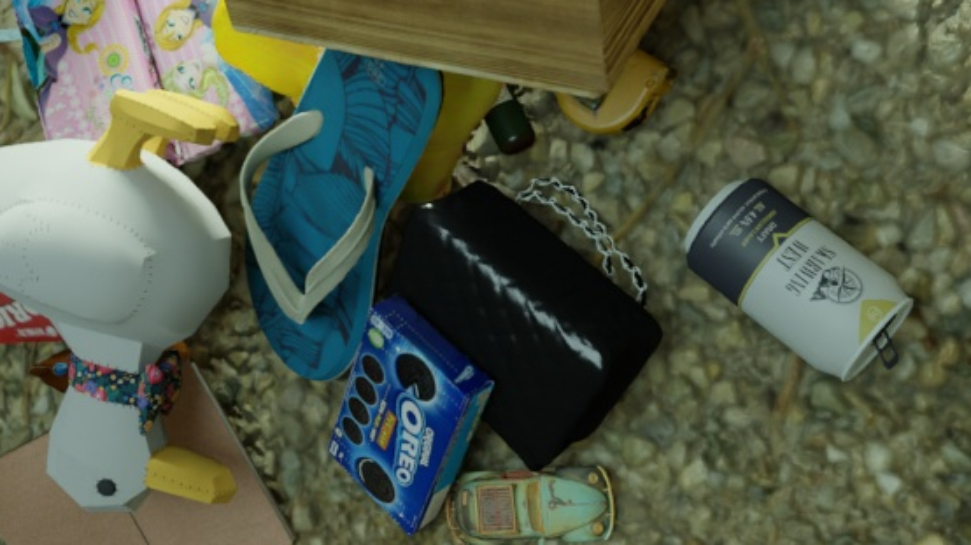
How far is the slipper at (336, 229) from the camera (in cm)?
97.2
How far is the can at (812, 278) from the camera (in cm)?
88.6
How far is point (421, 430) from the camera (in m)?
0.97
